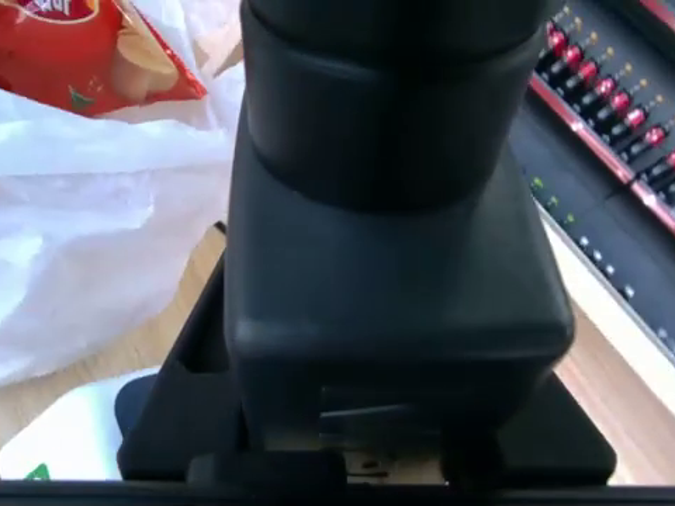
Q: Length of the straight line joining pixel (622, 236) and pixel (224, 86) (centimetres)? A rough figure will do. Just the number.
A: 150
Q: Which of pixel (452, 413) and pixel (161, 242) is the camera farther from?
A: pixel (161, 242)
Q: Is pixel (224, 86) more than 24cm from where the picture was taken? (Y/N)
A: Y
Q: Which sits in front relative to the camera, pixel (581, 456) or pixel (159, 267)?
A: pixel (581, 456)
